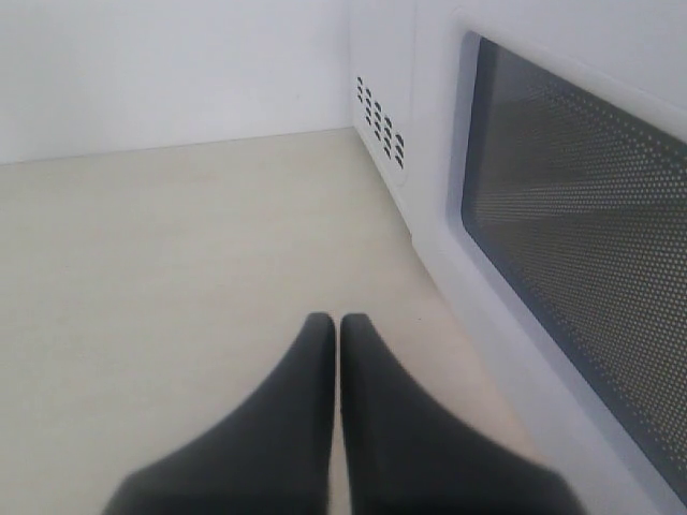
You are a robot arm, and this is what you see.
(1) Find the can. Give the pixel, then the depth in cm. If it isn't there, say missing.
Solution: missing
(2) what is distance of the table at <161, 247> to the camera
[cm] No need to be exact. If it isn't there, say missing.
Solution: Approx. 49 cm.
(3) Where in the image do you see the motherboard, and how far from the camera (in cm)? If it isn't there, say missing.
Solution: missing
